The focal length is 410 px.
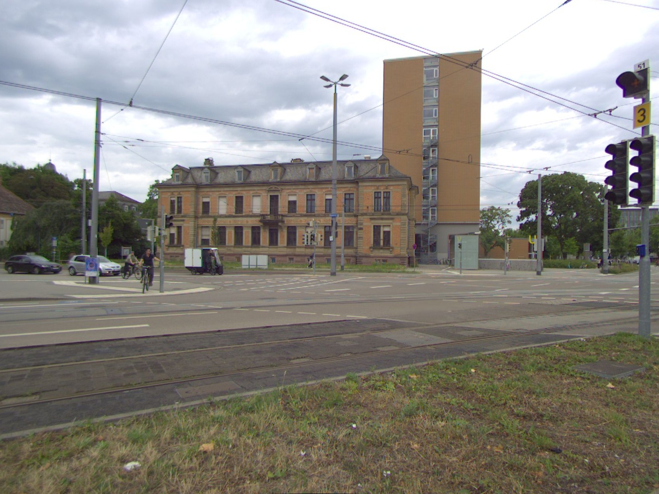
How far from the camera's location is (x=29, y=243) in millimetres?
56150

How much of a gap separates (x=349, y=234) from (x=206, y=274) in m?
33.9

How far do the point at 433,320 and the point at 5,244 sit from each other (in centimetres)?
6980

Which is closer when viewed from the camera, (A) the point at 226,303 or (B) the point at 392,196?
(A) the point at 226,303

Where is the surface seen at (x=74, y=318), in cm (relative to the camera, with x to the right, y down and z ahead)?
(-568, 153, 889)

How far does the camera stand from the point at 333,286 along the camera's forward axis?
18867mm

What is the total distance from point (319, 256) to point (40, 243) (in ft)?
128

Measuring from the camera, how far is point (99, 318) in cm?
889

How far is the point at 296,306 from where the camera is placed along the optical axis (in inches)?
448

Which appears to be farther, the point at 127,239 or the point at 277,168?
the point at 127,239

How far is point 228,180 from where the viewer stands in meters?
56.1

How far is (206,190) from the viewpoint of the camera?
189 ft

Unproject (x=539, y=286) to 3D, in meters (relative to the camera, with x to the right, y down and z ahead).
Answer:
(10.45, 1.88, 20.44)

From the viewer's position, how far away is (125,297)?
1365 cm

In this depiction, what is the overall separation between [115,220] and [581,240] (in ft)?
257

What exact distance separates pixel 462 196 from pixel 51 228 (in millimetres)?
67494

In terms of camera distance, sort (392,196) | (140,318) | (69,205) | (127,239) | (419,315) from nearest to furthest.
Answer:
(140,318)
(419,315)
(392,196)
(69,205)
(127,239)

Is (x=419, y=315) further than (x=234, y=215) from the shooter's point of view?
No

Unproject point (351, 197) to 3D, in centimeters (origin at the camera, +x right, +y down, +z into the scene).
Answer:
(281, -614, 5289)

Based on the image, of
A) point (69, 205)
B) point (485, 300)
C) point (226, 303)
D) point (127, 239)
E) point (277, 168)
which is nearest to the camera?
point (226, 303)

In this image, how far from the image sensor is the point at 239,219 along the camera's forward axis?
2219 inches

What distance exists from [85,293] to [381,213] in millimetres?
40052

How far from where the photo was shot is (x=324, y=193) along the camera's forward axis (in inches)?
2120
